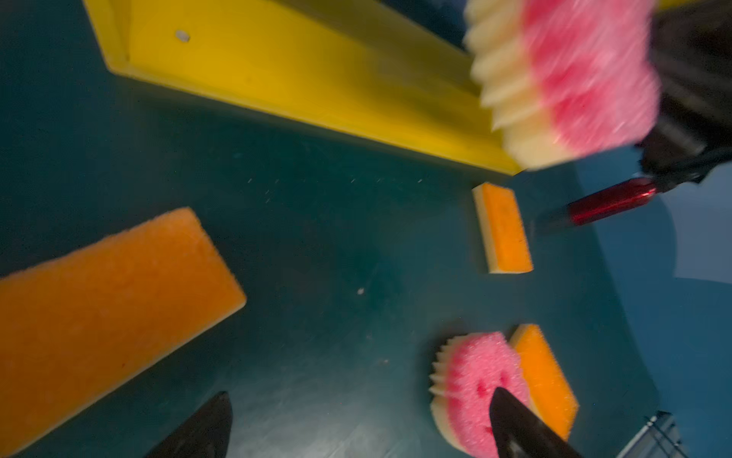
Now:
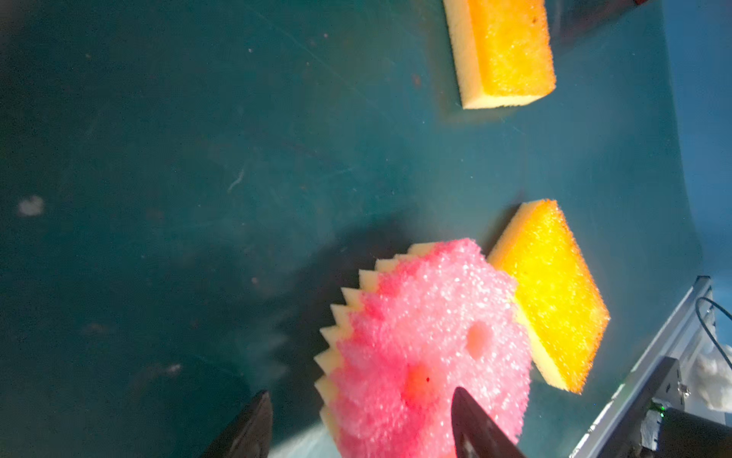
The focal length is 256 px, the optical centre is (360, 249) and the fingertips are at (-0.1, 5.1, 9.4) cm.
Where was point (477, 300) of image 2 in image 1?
[503, 359]
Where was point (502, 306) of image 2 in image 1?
[515, 366]
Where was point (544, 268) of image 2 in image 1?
[535, 360]
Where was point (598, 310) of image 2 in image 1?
[570, 397]
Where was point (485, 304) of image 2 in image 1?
[507, 362]
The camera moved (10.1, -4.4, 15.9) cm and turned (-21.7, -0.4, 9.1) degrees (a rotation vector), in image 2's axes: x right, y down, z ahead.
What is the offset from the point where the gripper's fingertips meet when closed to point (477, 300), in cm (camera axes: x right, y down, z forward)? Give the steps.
Match in image 1: (503, 359)
Lens distortion: small, but non-square pixels can throw off triangulation
Depth by eye ≈ 11.1 cm
Right of the camera ≈ 5.1 cm
Down from the camera ≈ 2.0 cm
From the fingertips = (right, down, depth) − fingertips = (5.1, 2.0, 11.1) − (-0.1, 5.1, 9.4) = (5.2, -3.1, 1.7) cm
Would the fingertips close on that exact spot? no
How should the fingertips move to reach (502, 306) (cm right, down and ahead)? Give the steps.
Match in image 1: (515, 366)
Lens distortion: small, but non-square pixels can throw off triangulation
Depth by eye ≈ 11.8 cm
Right of the camera ≈ 6.6 cm
Down from the camera ≈ 2.4 cm
From the fingertips = (right, down, depth) − fingertips = (6.6, 2.4, 11.8) − (-0.1, 5.1, 9.4) = (6.7, -2.7, 2.4) cm
Would the fingertips close on that exact spot? no
